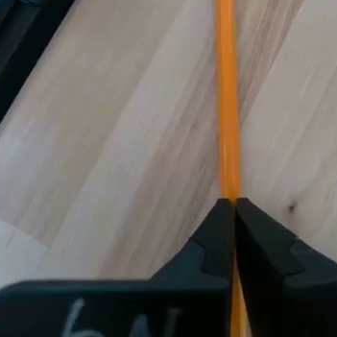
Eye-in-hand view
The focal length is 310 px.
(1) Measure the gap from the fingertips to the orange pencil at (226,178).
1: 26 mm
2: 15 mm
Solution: 2
